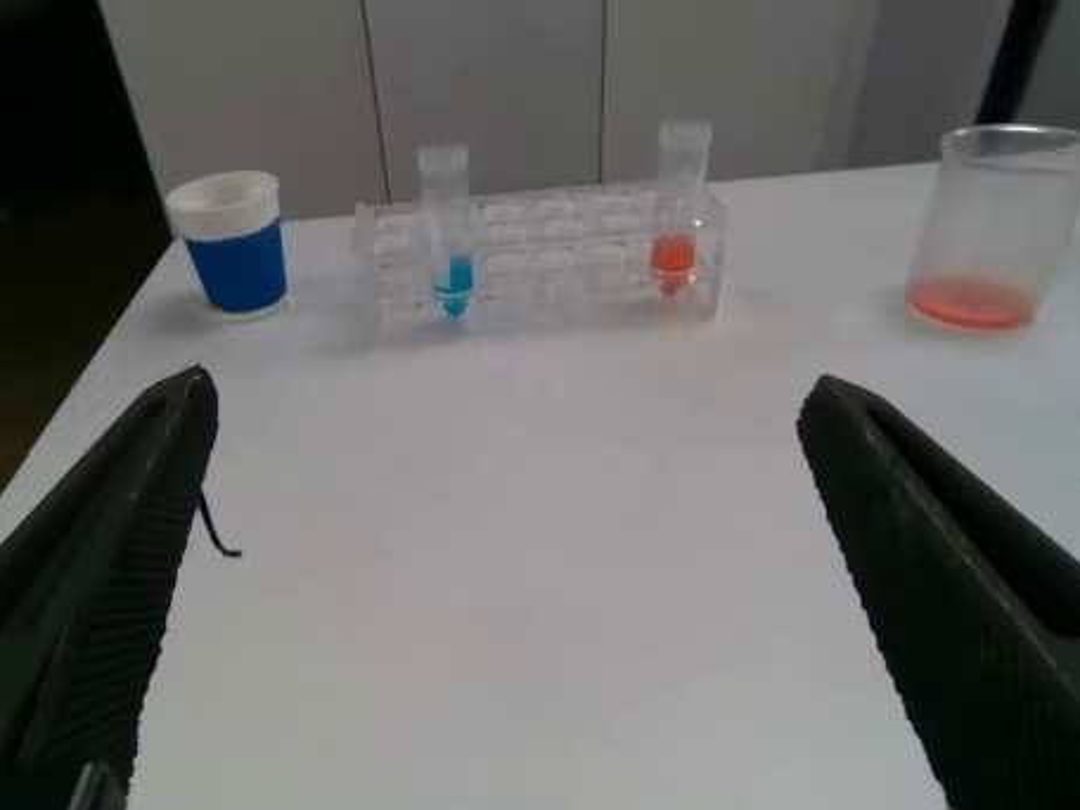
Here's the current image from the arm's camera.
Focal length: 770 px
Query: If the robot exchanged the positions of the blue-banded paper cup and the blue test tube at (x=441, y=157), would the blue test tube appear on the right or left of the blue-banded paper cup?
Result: left
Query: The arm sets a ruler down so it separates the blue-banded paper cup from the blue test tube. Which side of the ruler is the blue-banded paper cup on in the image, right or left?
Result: left
